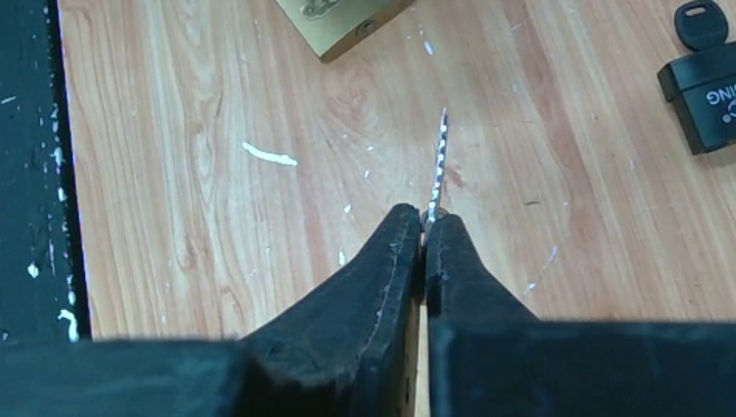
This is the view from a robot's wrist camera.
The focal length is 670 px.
<question>Tell me the distance from the viewpoint to the spot at pixel (406,272).
A: 5 cm
B: 8 cm
C: 11 cm
D: 15 cm</question>
<answer>C</answer>
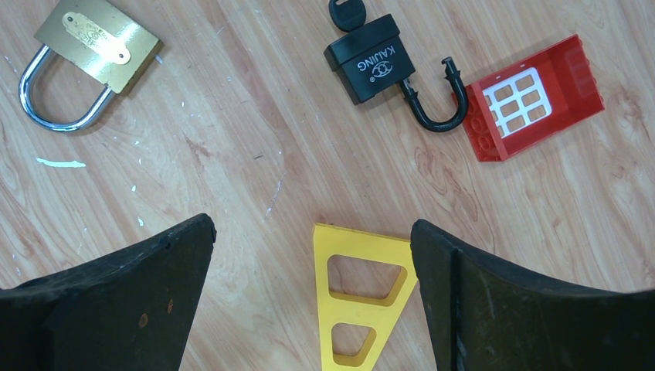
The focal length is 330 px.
<question>Tell me the distance from the viewpoint to the spot at pixel (603,235).
A: 30 cm
B: 57 cm</question>
<answer>A</answer>
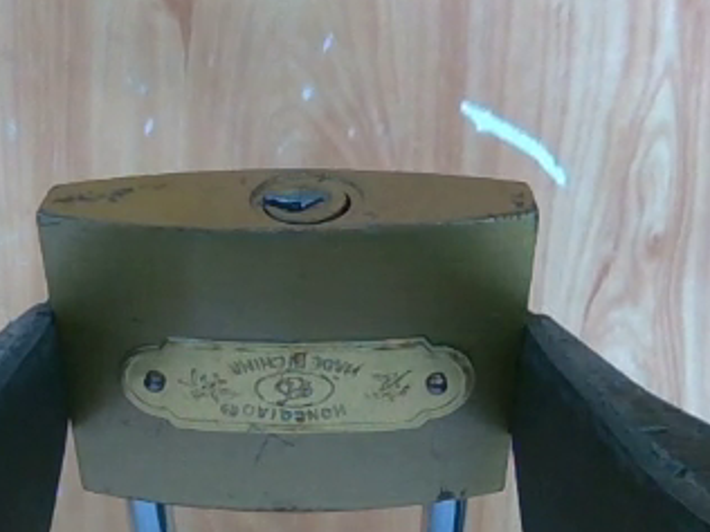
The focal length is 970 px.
<question>Tell me the distance from the viewpoint to the spot at pixel (592,133).
A: 25 cm
B: 3 cm
C: 12 cm
D: 6 cm</question>
<answer>A</answer>
